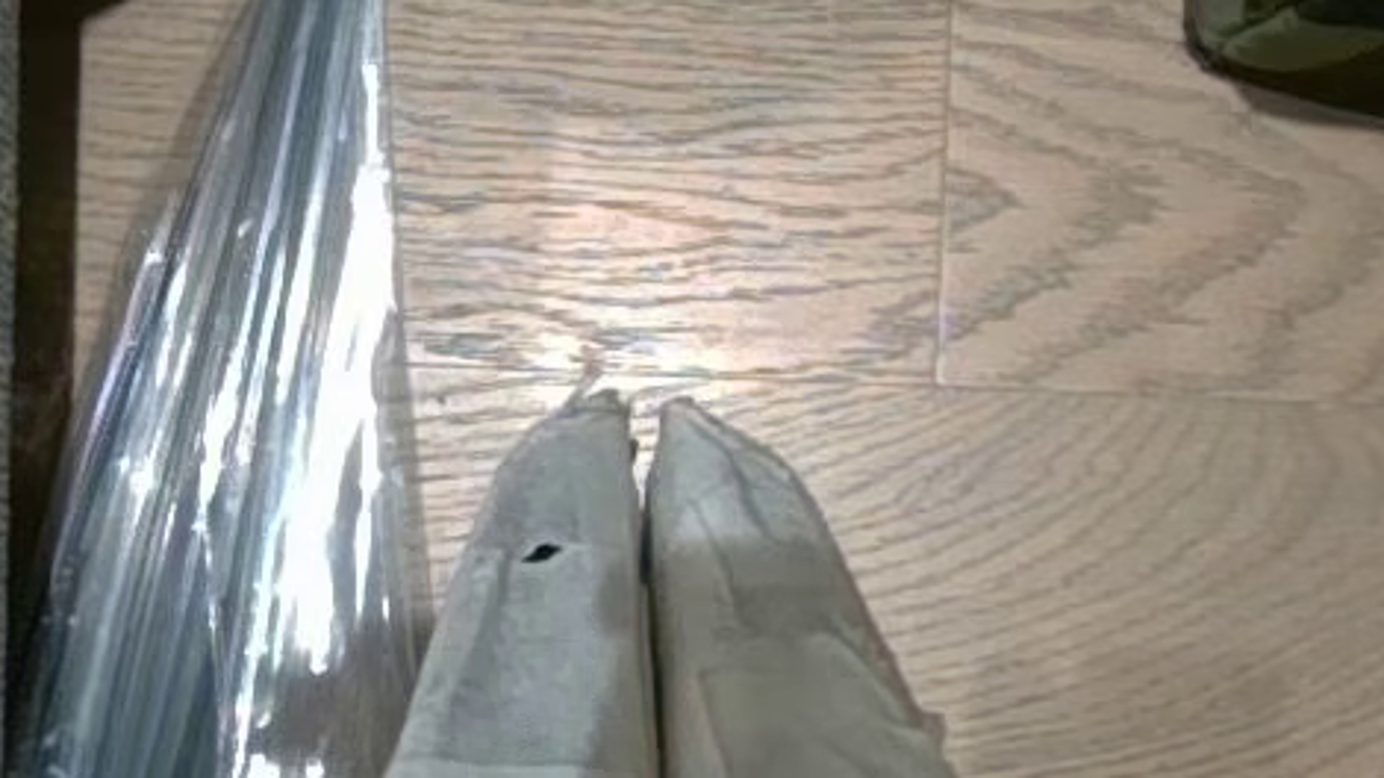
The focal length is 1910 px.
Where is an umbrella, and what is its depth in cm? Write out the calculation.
Position in the image: (222, 643)
Edges: (58, 522), (408, 586)
Size in pixels = √((408 - 58)² + (586 - 522)²) = 356 px
True size ≈ 10.2 cm
Distance = focal length × true size / size in pixels = 1910 × 10.2 / 356 = 54.7 cm
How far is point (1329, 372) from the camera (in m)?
0.58
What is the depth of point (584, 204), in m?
0.59
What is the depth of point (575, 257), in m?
0.59
